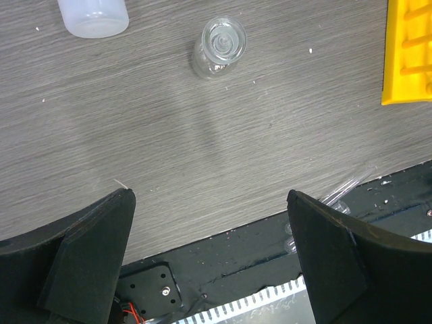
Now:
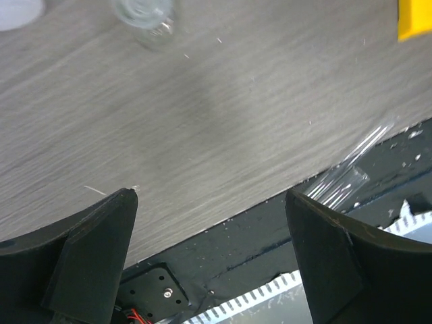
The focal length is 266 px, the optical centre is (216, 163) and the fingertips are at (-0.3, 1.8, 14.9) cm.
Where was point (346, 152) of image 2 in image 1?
[334, 188]
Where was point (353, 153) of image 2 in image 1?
[339, 189]
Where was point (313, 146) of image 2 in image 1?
[310, 178]
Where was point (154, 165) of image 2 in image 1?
[180, 172]
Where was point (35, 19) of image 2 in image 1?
[115, 35]
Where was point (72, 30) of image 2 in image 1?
[141, 49]
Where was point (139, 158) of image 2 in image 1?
[168, 164]
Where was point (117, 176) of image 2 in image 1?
[145, 175]
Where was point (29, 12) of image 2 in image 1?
[116, 30]
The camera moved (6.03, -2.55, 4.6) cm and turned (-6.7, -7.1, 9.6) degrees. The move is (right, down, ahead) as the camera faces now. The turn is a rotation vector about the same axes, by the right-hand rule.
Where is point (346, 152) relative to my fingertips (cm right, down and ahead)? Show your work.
Same point in image 1: (334, 188)
Lens distortion: small
With the camera's turn undone = (334, 188) rotated by (6.7, 7.1, -9.6) degrees = (376, 133)
Disparity in x = 376 - 346 = 30 px
Pixels from centre = 376 - 216 = 160 px
Depth = (focal length * move right - pixels from centre * move ahead) / disparity = (266 * 6.03 - 160 * 4.6) / 30 = (1603.98 - 736) / 30 = 867.98 / 30 = 28.9 cm
Right of the camera = (x - centre x) * depth / focal length = (346 - 216) * 28.9 / 266 = 14.1 cm
Down from the camera = (y - centre y) * depth / focal length = (152 - 163) * 28.9 / 266 = -1.2 cm
From the fingertips = (right, down, depth) - fingertips = (14.1, -1.2, 28.9) - (-0.3, 1.8, 14.9) = (14.4, -3.0, 14.0) cm
If I closed now, would that point be between the fingertips? no
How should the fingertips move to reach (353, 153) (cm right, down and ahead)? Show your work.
Same point in image 1: (339, 189)
Lens distortion: small
With the camera's turn undone = (339, 189) rotated by (6.7, 7.1, -9.6) degrees = (382, 133)
Disparity in x = 382 - 353 = 29 px
Pixels from centre = 382 - 216 = 166 px
Depth = (focal length * move right - pixels from centre * move ahead) / disparity = (266 * 6.03 - 166 * 4.6) / 29 = (1603.98 - 763.6) / 29 = 840.38 / 29 = 29.0 cm
Right of the camera = (x - centre x) * depth / focal length = (353 - 216) * 29.0 / 266 = 14.9 cm
Down from the camera = (y - centre y) * depth / focal length = (153 - 163) * 29.0 / 266 = -1.1 cm
From the fingertips = (right, down, depth) - fingertips = (14.9, -1.1, 29.0) - (-0.3, 1.8, 14.9) = (15.2, -2.9, 14.1) cm
If I closed now, would that point be between the fingertips? no
